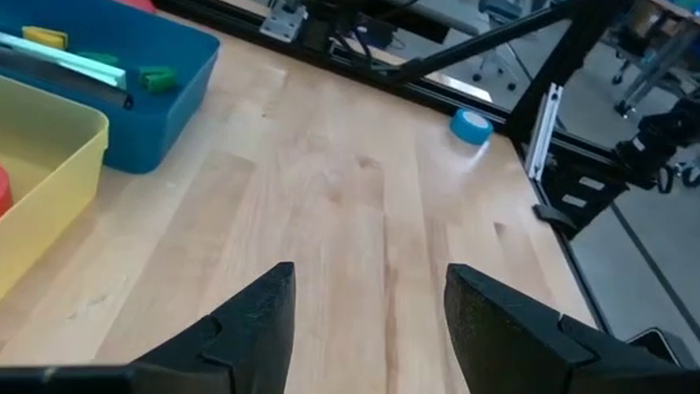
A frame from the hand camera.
- Please tell me the depth of the surface at <686, 187> as seen from the camera. Give it in cm. A rough figure will do. Reply in plain English.
- Around 338 centimeters.
- Need depth of the surface at <411, 148> from the camera. Give it in cm. A rough figure will do. Reply in plain English.
- About 57 centimeters.
- Ranking the surface at <367, 18> and the surface at <270, 160> by distance from the camera, which comes out farther? Reply in plain English.
- The farther one is the surface at <367, 18>.
- What's the distance to the surface at <446, 246> from the camera position? Give it in cm. A rough figure will do. Reply in plain English.
- I'd estimate 44 centimeters.
- What's the depth to the surface at <622, 224>? Give it in cm. A rough figure will do. Reply in plain English.
- About 254 centimeters from the camera.
- What's the camera depth reading for the surface at <106, 23>? Give it in cm. A rough figure will do. Reply in plain English.
- Approximately 44 centimeters.
- Measure how far the surface at <622, 224> and the surface at <411, 148> are from each other. Give it in cm. A rough figure will do. Reply in plain English.
- approx 251 centimeters
